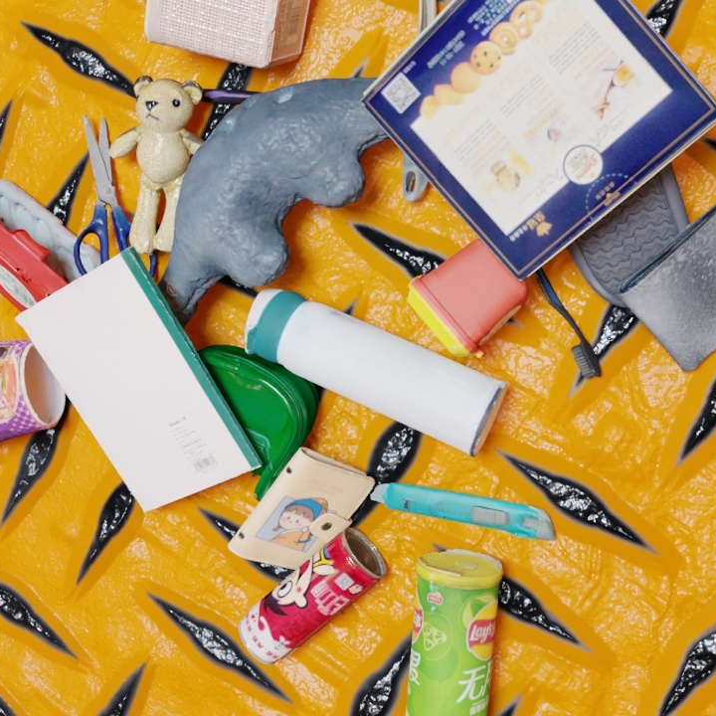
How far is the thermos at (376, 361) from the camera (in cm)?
76.5
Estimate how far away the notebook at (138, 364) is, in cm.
77.8
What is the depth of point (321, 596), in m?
0.768
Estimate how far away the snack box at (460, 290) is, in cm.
72.9
